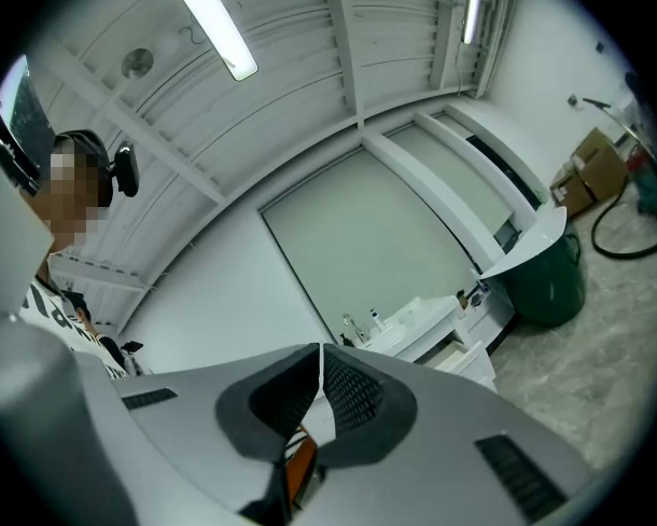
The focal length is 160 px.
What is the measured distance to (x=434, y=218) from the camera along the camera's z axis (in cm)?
148.8

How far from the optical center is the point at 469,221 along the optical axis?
48.27 inches

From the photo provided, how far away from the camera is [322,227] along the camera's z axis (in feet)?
5.45

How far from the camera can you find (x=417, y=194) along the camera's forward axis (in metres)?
1.58

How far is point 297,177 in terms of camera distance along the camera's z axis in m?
1.79

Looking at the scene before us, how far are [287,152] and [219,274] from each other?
4.985 feet

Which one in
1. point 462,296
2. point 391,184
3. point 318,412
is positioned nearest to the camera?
point 318,412

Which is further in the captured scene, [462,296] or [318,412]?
[462,296]

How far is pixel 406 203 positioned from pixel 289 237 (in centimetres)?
130.6

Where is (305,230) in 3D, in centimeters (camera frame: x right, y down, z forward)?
(-24.4, -34.8, 168.7)

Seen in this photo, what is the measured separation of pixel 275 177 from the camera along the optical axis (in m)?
1.74

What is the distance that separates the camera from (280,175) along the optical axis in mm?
1730

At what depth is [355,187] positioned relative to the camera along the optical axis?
172.3cm

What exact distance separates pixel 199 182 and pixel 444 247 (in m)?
2.47

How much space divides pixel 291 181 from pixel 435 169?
175.2 centimetres

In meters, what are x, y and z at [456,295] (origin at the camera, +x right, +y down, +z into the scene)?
(1.188, 0.306, 1.282)

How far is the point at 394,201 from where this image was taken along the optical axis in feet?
5.26

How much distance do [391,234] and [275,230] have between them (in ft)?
4.07

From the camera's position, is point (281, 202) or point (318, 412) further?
point (281, 202)

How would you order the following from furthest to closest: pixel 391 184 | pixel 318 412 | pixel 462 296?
pixel 391 184
pixel 462 296
pixel 318 412

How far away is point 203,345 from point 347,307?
62.79 inches

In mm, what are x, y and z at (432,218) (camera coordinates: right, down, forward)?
(1074, -460, 1491)
